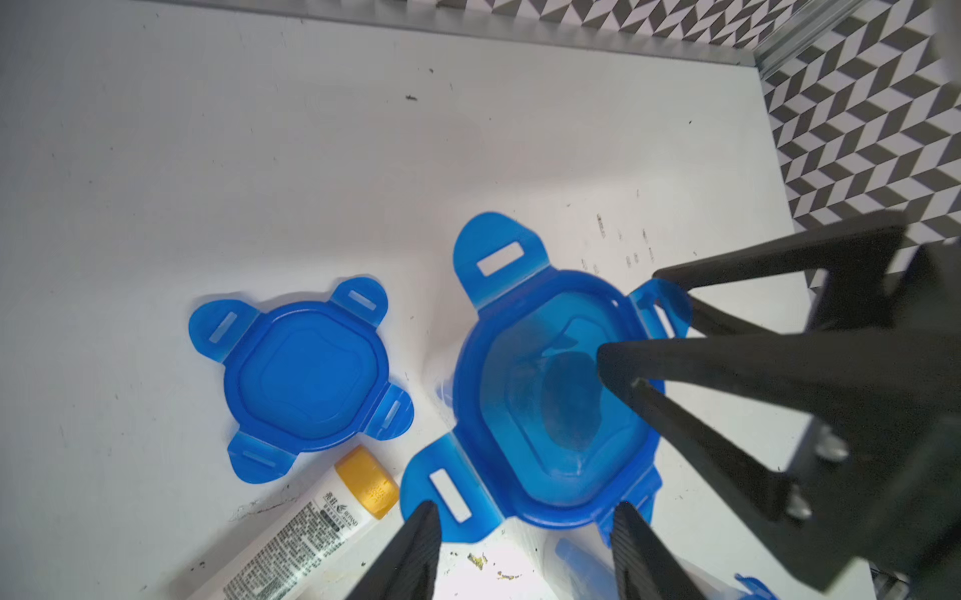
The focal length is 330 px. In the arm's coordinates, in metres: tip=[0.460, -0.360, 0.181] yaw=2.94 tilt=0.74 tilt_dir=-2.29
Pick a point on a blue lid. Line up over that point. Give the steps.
Blue lid: at (308, 390)
Spot straight below the gripper: (489, 492)
Gap right in the image ≈ -0.070 m
Gap up in the image ≈ 0.028 m
Image right, in the arm's axes = (cos(yaw), sin(yaw)) = (cos(2.94), sin(2.94)) = (-0.980, 0.200)
Image up, in the arm's axes = (-sin(yaw), cos(yaw)) = (-0.200, -0.980)
Move = gap right * image right + gap up * image up = -0.070 * (-0.980, 0.200) + 0.028 * (-0.200, -0.980) = (0.063, -0.041) m
Goal = tip + move = (0.460, -0.360) + (0.063, -0.041) = (0.523, -0.401) m
Length of the move = sqrt(0.063^2 + (-0.041)^2) = 0.075 m
Lined up to begin with (within 0.02 m)? 0.075 >= 0.02, so no
